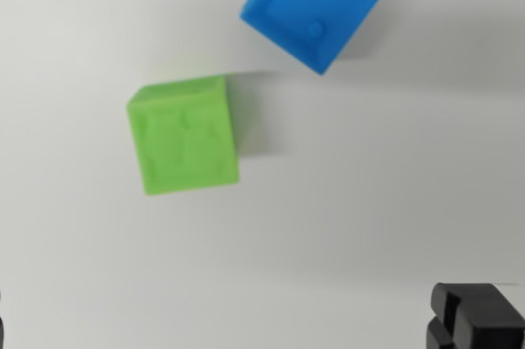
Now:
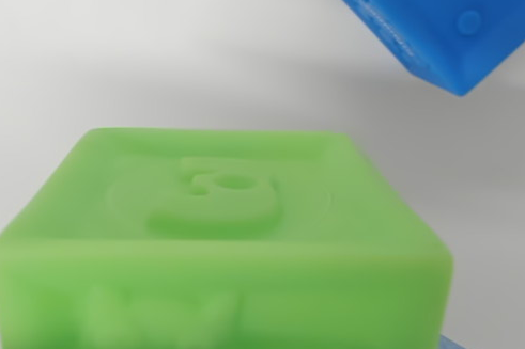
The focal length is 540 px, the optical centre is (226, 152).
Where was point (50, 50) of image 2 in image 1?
[68, 87]
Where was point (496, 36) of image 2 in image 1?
[334, 35]
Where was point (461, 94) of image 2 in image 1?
[321, 73]
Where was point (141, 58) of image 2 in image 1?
[128, 82]
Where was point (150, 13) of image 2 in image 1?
[128, 52]
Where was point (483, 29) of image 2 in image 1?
[325, 31]
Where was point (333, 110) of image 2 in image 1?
[261, 95]
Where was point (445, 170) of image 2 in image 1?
[347, 123]
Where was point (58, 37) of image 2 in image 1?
[72, 78]
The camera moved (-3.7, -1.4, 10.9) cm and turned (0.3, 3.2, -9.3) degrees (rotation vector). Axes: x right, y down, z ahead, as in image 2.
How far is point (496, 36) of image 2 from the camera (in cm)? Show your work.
In image 1: (334, 35)
Lens distortion: small
With the camera's turn undone = (334, 35) rotated by (-0.3, -3.2, 9.3) degrees = (320, 55)
Disparity in x = 320 - 496 = -176 px
Pixels from centre = 320 - 226 = 94 px
Depth = (focal length * move right - pixels from centre * move ahead) / disparity = (540 * (-3.7) - 94 * 10.9) / (-176) = (-1998 - 1024.6) / (-176) = -3022.6 / (-176) = 17.2 cm
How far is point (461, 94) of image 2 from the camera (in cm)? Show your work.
In image 1: (321, 73)
Lens distortion: small
With the camera's turn undone = (321, 73) rotated by (-0.3, -3.2, 9.3) degrees = (301, 90)
Disparity in x = 301 - 461 = -160 px
Pixels from centre = 301 - 226 = 75 px
Depth = (focal length * move right - pixels from centre * move ahead) / disparity = (540 * (-3.7) - 75 * 10.9) / (-160) = (-1998 - 817.5) / (-160) = -2815.5 / (-160) = 17.6 cm
